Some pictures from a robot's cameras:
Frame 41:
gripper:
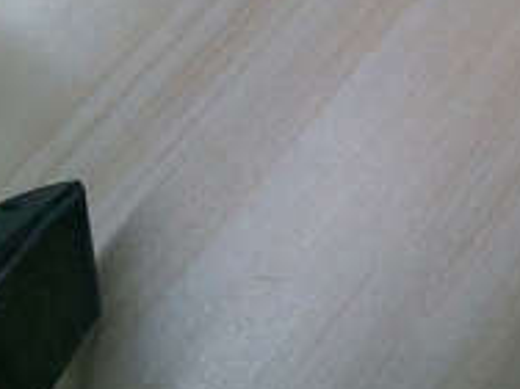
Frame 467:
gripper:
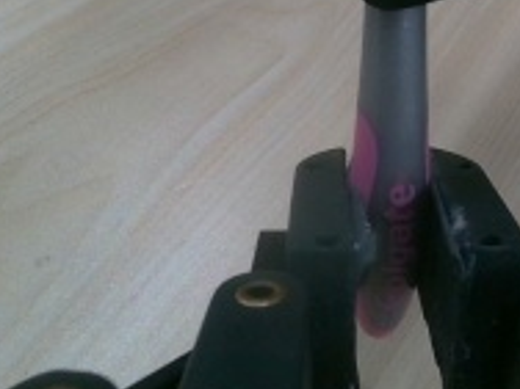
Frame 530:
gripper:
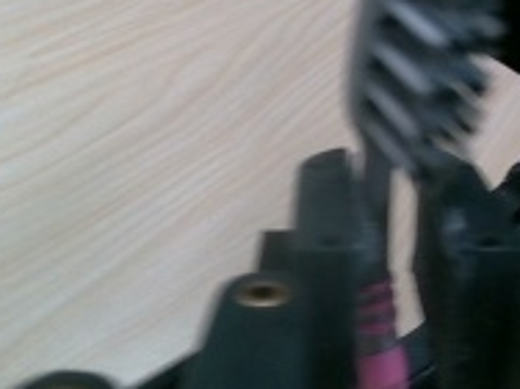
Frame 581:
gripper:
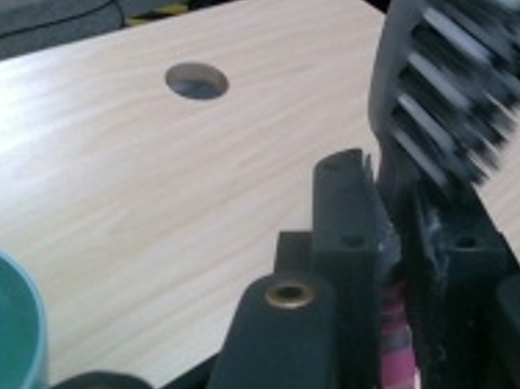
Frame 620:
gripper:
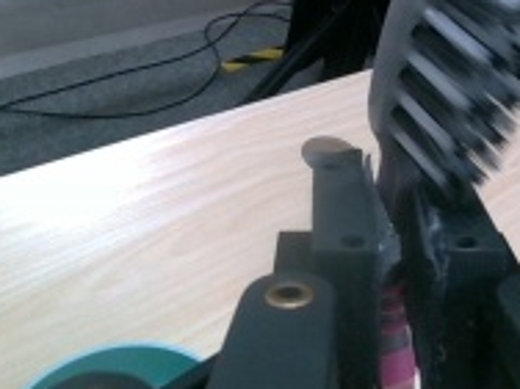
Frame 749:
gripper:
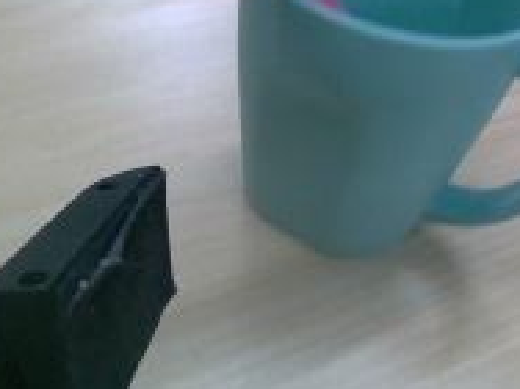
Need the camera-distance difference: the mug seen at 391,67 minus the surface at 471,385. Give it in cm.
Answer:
about -4.8 centimeters
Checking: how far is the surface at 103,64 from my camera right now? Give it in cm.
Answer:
about 26.5 centimeters
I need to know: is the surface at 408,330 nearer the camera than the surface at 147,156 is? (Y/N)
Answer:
Y
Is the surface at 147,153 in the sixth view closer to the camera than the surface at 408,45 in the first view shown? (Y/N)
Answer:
N
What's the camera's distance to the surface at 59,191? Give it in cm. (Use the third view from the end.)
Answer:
about 37.6 centimeters
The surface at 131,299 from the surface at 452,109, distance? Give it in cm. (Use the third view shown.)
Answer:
about 20.7 centimeters
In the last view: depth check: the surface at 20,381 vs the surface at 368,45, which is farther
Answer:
the surface at 368,45
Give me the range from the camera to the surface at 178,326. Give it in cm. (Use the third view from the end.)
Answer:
about 32.6 centimeters
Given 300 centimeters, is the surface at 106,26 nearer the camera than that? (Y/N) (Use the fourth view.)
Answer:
Y
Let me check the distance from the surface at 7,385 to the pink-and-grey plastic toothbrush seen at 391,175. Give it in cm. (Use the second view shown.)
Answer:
about 10.5 centimeters
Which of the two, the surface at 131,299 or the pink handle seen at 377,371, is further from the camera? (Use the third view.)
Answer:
the surface at 131,299
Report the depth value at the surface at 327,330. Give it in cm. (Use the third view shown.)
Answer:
about 7.9 centimeters
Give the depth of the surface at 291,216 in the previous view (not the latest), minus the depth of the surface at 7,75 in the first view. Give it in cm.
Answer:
30.1 centimeters
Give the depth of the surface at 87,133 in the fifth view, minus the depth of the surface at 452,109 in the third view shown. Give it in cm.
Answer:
135.8 centimeters
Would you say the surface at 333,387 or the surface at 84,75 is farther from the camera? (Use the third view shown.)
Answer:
the surface at 84,75
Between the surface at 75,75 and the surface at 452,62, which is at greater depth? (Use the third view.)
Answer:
the surface at 75,75
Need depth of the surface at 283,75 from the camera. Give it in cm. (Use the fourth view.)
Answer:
about 50.5 centimeters
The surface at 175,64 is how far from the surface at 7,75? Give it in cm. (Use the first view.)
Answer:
about 3.3 centimeters
